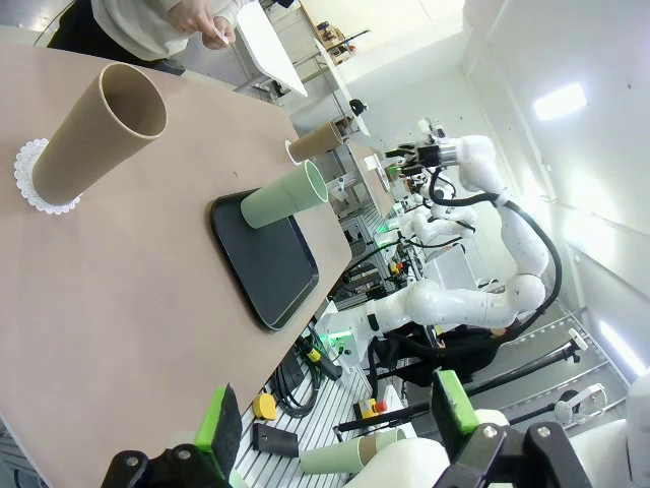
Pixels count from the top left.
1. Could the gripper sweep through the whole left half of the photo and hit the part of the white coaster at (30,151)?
yes
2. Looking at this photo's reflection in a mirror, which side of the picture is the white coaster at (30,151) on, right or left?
right
